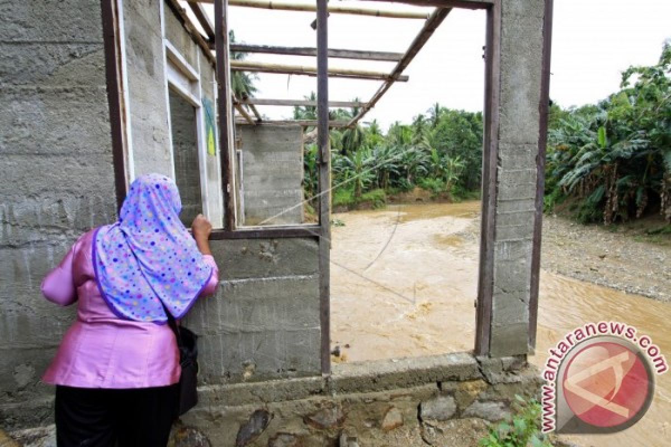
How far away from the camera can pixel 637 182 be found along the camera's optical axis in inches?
358

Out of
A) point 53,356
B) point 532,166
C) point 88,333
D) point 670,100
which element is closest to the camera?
point 88,333

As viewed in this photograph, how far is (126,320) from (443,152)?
22816mm

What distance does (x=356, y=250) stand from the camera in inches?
354

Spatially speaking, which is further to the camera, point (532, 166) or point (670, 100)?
point (670, 100)

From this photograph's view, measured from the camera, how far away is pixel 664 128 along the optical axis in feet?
27.7

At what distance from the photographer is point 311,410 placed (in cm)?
232

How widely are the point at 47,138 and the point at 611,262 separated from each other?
8.95 m

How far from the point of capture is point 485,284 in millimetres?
2482

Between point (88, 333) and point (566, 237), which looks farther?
point (566, 237)

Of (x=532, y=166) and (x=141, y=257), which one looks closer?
(x=141, y=257)

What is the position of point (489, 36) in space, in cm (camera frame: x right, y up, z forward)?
(103, 125, 228)

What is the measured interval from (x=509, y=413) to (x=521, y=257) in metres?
1.18

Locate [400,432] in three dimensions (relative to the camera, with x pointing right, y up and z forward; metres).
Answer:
(0.46, -1.49, 2.44)

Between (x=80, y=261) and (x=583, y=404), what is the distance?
342 cm

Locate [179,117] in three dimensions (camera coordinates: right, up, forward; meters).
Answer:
(-1.78, 1.21, 3.90)

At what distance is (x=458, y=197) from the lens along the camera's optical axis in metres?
21.4

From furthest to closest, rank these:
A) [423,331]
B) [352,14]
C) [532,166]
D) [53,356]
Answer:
1. [423,331]
2. [352,14]
3. [532,166]
4. [53,356]

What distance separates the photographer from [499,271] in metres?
2.48

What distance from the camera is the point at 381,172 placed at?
20531mm

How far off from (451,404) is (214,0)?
3.10m

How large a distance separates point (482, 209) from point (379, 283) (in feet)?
13.3

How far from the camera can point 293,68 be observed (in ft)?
14.5
